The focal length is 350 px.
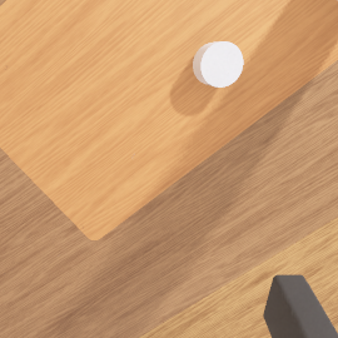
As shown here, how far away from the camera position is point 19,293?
406 mm

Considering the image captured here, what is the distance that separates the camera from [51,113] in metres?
0.353

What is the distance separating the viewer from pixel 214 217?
0.426m

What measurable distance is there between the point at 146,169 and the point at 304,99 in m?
0.186

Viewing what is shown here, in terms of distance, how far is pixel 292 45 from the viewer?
0.382m

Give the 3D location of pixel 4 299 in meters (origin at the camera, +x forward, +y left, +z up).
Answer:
(0.405, 0.199, -0.158)

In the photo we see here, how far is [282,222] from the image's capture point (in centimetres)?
44.6

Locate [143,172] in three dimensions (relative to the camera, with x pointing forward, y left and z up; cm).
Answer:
(39.1, 2.9, -0.4)

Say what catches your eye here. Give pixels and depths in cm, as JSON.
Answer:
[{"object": "cap", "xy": [218, 64], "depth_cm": 34.3}]

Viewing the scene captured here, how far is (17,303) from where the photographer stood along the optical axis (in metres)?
0.410

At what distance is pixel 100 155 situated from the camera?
1.234 feet

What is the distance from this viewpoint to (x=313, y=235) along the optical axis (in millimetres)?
1635
